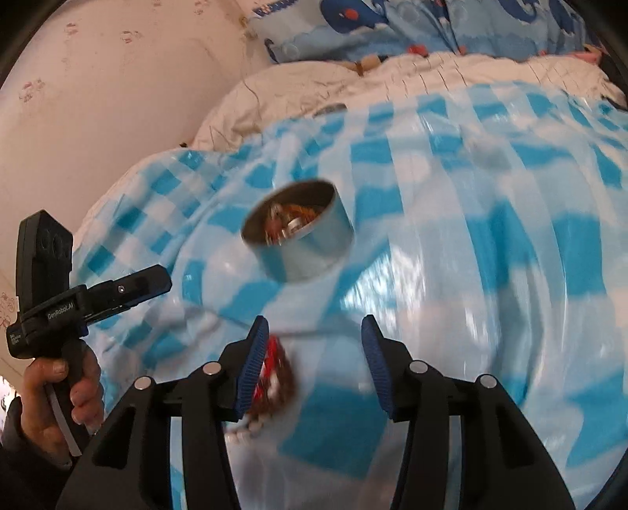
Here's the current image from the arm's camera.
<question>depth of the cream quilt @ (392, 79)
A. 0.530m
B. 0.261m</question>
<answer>A</answer>
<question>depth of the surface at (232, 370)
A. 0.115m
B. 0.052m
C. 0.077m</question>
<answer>C</answer>
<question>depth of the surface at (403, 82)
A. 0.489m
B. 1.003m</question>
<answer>A</answer>
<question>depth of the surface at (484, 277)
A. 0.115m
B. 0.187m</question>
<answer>A</answer>
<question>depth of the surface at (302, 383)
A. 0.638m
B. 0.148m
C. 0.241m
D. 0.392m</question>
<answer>B</answer>
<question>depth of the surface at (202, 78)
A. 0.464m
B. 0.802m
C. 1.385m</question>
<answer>B</answer>
